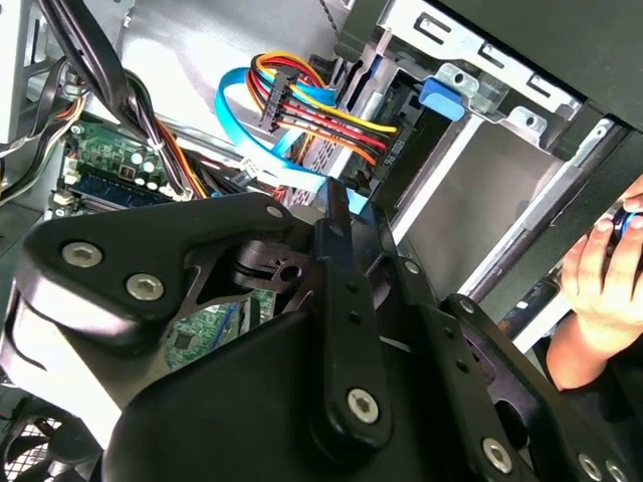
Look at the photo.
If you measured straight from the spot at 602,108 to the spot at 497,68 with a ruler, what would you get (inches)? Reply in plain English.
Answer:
Straight-line distance, the spot at 602,108 to the spot at 497,68: 1.7 inches.
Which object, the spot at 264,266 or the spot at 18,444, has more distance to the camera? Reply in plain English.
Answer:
Between the spot at 264,266 and the spot at 18,444, the more distant from the lens is the spot at 18,444.
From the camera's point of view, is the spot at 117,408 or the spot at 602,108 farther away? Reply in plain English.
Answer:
In this photo, of the spot at 602,108 and the spot at 117,408, the more distant one is the spot at 602,108.
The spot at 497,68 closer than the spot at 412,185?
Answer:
Yes.
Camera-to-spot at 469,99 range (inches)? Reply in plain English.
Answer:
Measured from the camera, the spot at 469,99 is 5.8 inches away.
